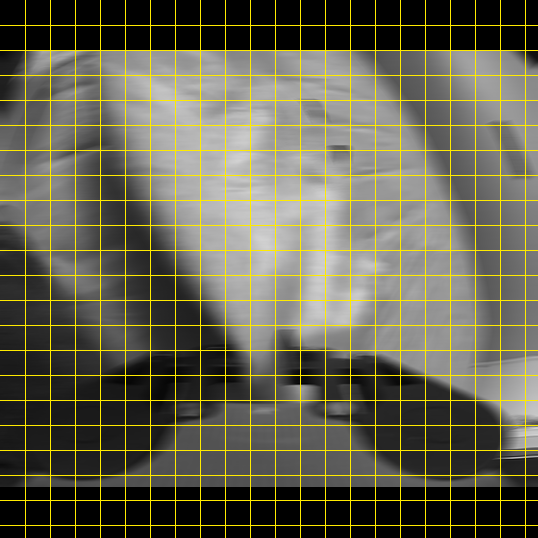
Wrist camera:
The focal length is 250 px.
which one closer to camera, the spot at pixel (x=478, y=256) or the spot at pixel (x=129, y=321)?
the spot at pixel (x=129, y=321)
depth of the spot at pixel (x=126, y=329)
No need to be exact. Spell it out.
one hundred sixty-seven millimetres
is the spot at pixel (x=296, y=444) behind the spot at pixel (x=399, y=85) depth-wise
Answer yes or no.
no
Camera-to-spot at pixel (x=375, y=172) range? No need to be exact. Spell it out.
four hundred forty-two millimetres
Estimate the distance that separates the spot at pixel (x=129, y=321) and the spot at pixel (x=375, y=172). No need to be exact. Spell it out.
four hundred eighty-nine millimetres
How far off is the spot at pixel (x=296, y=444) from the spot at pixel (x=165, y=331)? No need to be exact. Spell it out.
one hundred sixty-five millimetres
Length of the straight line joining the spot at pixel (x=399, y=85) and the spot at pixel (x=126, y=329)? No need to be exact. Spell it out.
one thousand nine hundred thirty-eight millimetres
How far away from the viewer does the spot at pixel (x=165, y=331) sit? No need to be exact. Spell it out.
one hundred eighty-five millimetres
